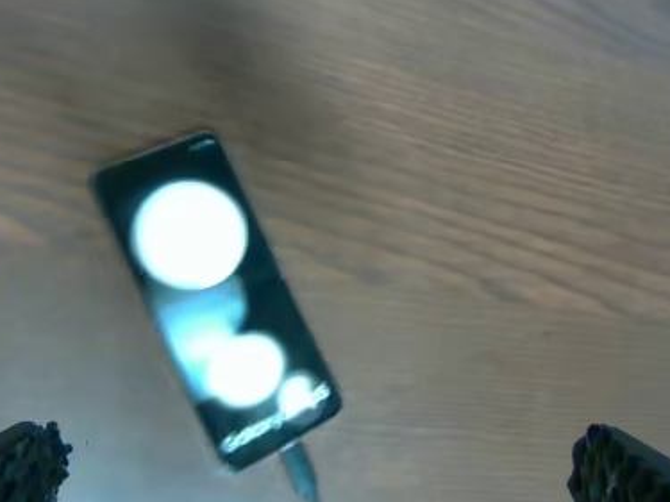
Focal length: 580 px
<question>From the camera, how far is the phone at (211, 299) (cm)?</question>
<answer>28.9 cm</answer>
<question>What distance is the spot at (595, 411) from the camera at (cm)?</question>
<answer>36.3 cm</answer>
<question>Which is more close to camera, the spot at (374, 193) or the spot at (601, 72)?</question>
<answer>The spot at (374, 193)</answer>
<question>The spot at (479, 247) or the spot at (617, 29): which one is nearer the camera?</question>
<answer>The spot at (479, 247)</answer>
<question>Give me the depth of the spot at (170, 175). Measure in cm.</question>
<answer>29.3 cm</answer>
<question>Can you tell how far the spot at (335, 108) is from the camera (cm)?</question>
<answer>34.0 cm</answer>
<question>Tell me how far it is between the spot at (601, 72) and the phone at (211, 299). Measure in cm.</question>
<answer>31.9 cm</answer>
